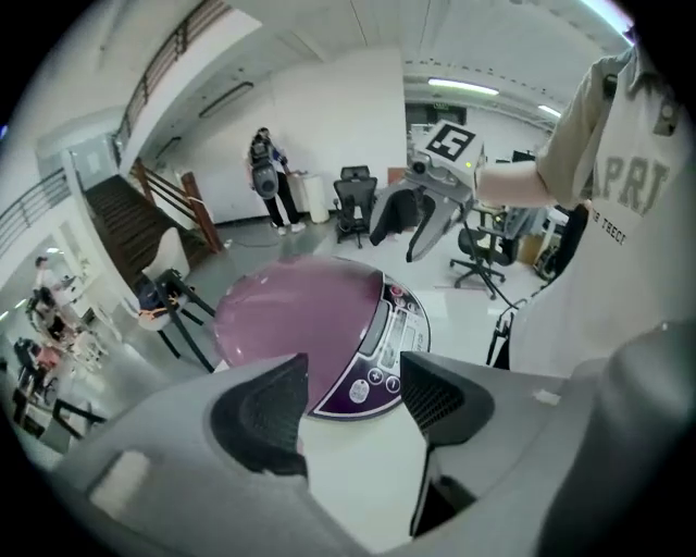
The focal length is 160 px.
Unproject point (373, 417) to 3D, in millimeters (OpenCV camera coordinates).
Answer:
(21, 136, 125)

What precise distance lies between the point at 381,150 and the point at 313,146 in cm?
106.5

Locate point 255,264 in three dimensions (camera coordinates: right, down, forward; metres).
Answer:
(-1.204, -0.109, 1.875)

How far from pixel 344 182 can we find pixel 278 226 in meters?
1.225

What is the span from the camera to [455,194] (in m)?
0.175

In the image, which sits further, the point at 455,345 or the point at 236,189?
the point at 236,189

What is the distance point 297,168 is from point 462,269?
2946 millimetres

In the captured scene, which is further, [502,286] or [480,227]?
[502,286]

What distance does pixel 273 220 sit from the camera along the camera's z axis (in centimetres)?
226.3

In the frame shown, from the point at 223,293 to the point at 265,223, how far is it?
1.859 metres

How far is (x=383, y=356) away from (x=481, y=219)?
203.4 cm

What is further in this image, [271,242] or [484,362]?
[271,242]

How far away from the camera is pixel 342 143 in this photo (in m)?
2.113

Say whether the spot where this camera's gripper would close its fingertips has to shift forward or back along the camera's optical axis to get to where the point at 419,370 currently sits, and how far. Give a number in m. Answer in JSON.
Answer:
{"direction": "back", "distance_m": 0.037}

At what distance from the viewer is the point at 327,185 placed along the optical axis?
2584 millimetres

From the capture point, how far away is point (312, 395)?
0.134m

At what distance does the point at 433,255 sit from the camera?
6.562ft

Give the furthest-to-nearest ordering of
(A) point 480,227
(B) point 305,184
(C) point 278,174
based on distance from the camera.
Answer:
1. (B) point 305,184
2. (C) point 278,174
3. (A) point 480,227

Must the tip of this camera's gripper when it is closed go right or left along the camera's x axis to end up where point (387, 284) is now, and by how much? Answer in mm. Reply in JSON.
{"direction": "right", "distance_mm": 48}

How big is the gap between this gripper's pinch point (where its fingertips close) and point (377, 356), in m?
0.067

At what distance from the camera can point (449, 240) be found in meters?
2.210

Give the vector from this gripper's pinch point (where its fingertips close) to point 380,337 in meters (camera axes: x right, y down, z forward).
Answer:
(0.025, 0.020, 0.068)

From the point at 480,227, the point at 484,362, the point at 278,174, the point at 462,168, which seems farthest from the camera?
the point at 278,174

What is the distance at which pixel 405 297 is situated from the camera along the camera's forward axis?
23.3 cm

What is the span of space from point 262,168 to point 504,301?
3.146 metres

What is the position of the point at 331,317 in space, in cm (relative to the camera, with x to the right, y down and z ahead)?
(-2.5, 5.2, 19.3)

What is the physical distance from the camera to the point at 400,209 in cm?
23.6
